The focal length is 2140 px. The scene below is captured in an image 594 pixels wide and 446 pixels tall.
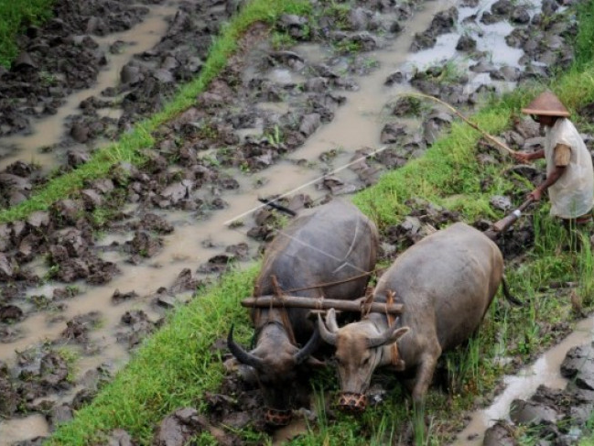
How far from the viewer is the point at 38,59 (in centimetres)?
2768

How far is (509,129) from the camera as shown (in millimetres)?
22477

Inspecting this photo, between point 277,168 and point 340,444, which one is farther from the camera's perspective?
point 277,168

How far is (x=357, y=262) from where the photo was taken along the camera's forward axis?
16.9 m

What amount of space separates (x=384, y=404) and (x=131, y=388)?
1998 mm

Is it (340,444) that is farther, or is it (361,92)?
(361,92)

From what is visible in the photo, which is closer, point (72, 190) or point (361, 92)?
point (72, 190)

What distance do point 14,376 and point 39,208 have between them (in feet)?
14.9

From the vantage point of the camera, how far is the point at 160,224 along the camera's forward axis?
20848 mm

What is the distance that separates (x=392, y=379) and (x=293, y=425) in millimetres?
920

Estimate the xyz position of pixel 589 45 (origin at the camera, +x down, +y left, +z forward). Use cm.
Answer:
(-214, -352, 2574)

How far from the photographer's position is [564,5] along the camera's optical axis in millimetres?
29676

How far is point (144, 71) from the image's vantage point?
26616 mm

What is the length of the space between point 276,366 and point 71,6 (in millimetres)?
16472

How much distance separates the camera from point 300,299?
15.4 meters

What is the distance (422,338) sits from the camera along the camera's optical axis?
14.8 meters

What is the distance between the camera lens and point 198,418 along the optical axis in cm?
1500

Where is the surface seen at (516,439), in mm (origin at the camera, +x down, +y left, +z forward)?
(1419, -1443, 14058)

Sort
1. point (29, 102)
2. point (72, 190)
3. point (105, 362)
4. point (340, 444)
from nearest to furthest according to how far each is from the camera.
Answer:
point (340, 444) → point (105, 362) → point (72, 190) → point (29, 102)

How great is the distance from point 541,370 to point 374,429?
1.73 meters

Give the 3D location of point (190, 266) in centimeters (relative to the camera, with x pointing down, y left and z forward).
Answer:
(41, 98, 1980)

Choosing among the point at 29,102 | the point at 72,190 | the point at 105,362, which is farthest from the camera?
the point at 29,102

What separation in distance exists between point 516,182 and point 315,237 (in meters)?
4.45
